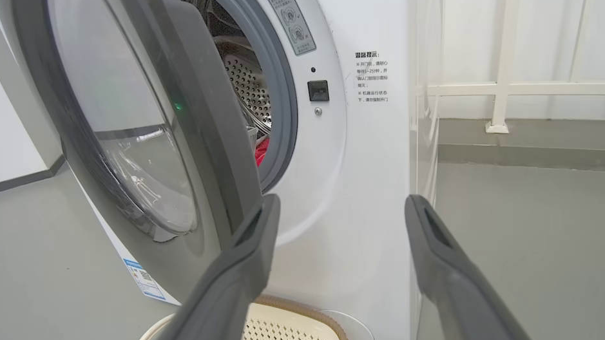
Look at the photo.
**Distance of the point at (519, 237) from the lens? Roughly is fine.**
73cm

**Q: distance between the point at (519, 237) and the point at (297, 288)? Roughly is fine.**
59cm

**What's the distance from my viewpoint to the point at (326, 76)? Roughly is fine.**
33cm

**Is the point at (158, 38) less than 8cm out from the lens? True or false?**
False

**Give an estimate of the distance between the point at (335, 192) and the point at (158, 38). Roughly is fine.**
25cm

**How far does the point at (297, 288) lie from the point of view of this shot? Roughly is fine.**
50cm

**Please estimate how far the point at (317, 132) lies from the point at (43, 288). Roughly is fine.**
95cm

